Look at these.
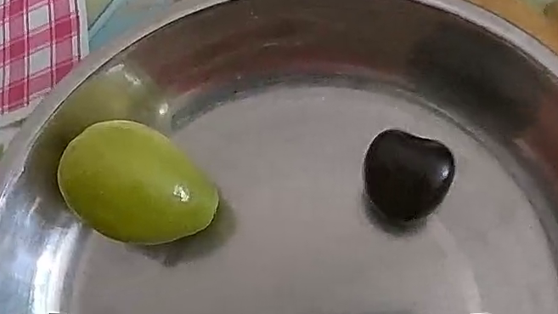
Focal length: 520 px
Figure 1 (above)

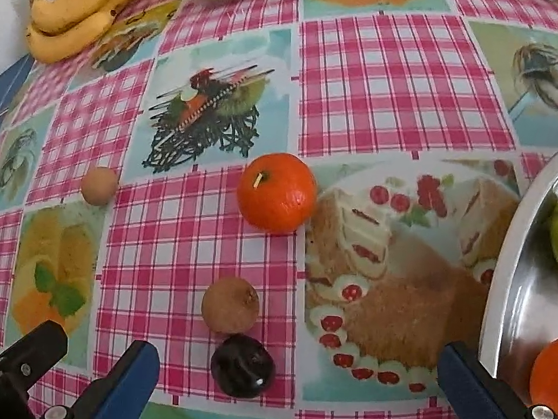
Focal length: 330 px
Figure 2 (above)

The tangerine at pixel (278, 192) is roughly 1.4 inches across.
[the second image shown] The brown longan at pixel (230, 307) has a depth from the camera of 5.4 inches.
